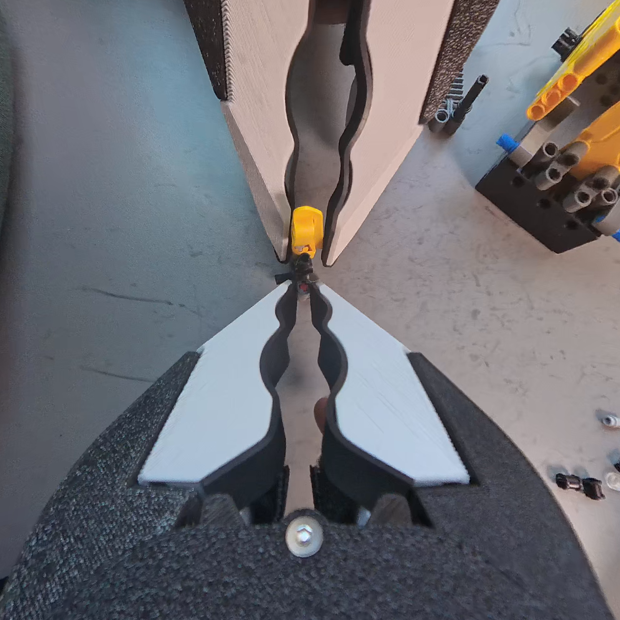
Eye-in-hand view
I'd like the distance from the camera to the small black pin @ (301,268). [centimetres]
approximately 14.2 centimetres

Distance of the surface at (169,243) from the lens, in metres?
approximately 0.166 metres

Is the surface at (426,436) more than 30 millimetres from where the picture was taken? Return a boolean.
true

